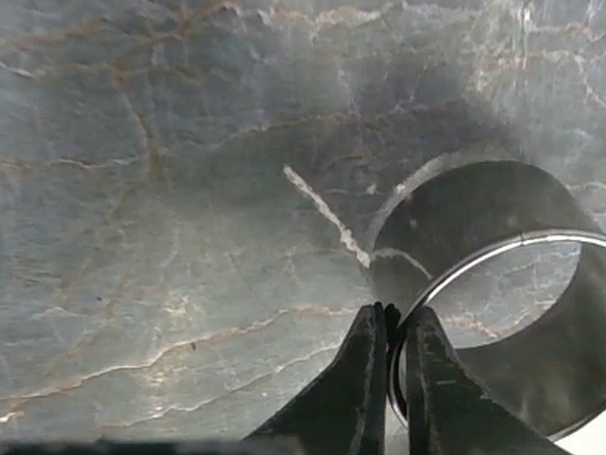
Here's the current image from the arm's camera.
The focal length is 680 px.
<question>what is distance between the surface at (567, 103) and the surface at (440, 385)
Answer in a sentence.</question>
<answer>It's about 3 inches.</answer>
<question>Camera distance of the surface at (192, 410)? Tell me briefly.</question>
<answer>About 7 inches.</answer>
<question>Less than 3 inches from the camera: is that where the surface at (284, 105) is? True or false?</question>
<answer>false</answer>
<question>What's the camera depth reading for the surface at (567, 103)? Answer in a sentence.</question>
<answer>The depth is 6 inches.</answer>
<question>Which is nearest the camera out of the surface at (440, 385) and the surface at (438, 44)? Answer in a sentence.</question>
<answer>The surface at (440, 385) is nearer.</answer>
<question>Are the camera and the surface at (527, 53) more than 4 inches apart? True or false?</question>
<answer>true</answer>
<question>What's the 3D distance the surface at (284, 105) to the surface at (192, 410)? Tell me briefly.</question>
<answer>Around 4 inches, point to point.</answer>
